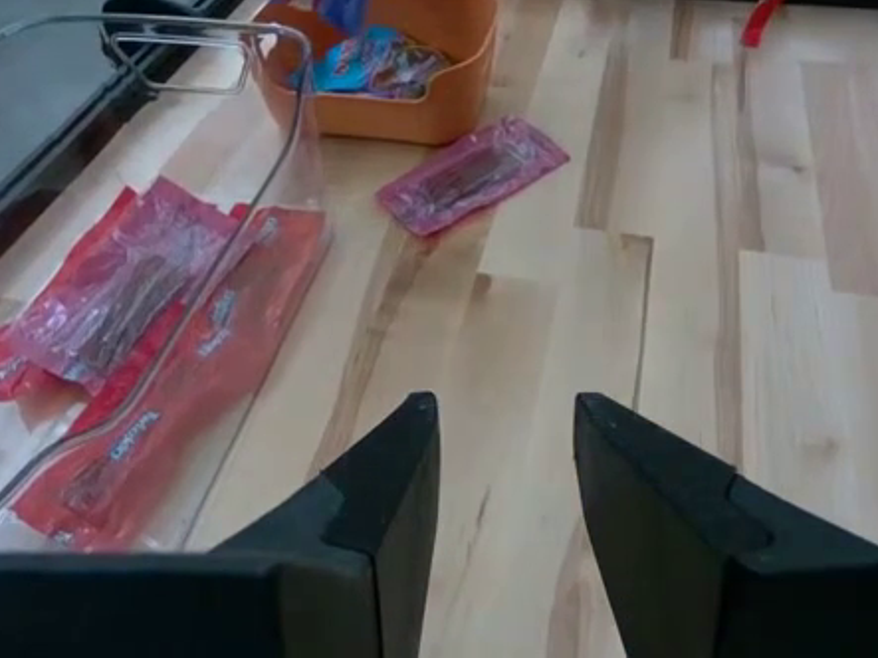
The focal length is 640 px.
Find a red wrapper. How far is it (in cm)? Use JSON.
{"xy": [90, 502], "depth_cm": 25.8}
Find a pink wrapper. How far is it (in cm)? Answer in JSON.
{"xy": [504, 155], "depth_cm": 38.9}
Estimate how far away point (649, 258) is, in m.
0.34
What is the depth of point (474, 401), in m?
0.29
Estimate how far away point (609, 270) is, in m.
0.33
